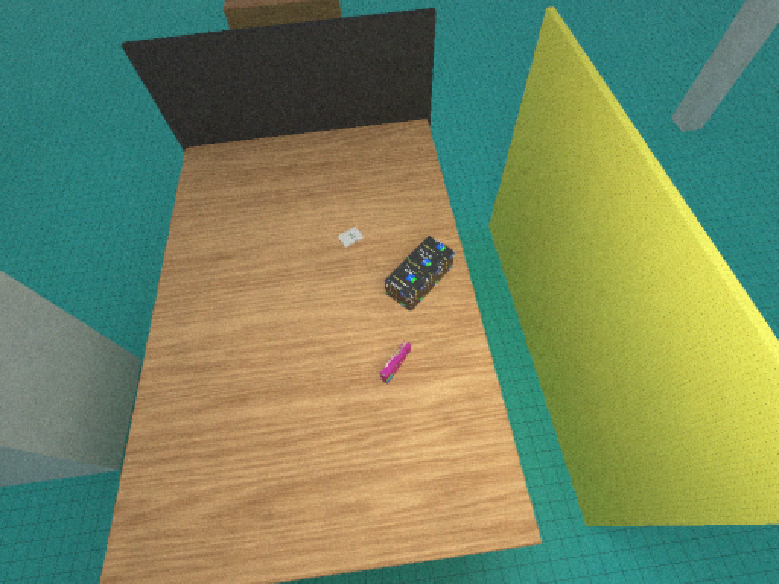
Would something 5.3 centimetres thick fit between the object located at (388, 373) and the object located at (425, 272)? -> yes
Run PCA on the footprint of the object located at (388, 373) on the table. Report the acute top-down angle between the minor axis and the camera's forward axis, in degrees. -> 55
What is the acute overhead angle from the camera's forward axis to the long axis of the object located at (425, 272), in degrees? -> 45
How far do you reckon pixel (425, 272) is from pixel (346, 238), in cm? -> 25.0
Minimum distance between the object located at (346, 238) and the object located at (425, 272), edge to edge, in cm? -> 15.3
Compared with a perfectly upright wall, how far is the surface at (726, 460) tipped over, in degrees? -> 0
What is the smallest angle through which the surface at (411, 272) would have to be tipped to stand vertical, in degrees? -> 90
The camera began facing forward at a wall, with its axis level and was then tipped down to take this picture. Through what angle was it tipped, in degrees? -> 59
